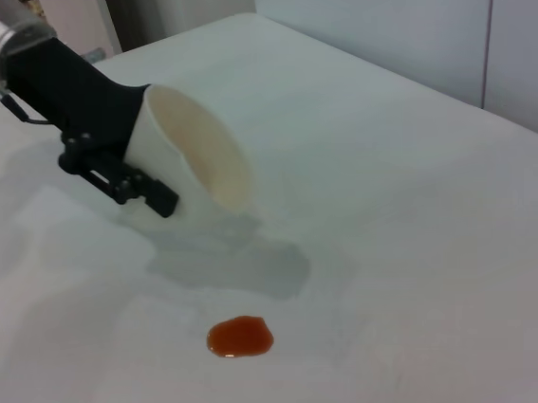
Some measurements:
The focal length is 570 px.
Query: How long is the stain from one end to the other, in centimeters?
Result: 4.3 centimetres
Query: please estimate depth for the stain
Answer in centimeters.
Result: 37.4 centimetres
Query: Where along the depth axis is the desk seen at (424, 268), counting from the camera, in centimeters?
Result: 40.0 centimetres
